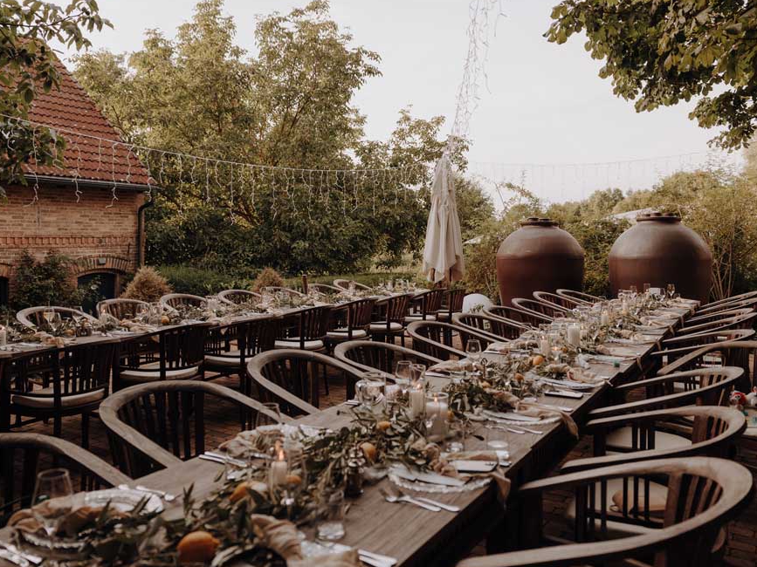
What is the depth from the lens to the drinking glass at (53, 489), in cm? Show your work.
Edges: (34, 487), (73, 487)
True span parallel to the image plane: about 8.3 cm
Span in pixels = 73 - 34 = 39 px
Focal length: about 620 px
Distance from the camera = focal length * true span / span in pixels = 620 * 8.3 / 39 = 131.9 cm
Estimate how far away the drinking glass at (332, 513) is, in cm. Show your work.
Edges: (337, 490), (334, 542)
True span parallel to the image plane: about 12.4 cm
Span in pixels = sqrt((337 - 334)^2 + (542 - 490)^2) = 52 px
Distance from the camera = focal length * true span / span in pixels = 620 * 12.4 / 52 = 147.8 cm
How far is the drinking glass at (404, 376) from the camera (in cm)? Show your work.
Edges: (405, 360), (404, 392)
True span parallel to the image plane: about 12.7 cm
Span in pixels = sqrt((405 - 404)^2 + (392 - 360)^2) = 32 px
Distance from the camera = focal length * true span / span in pixels = 620 * 12.7 / 32 = 246.1 cm
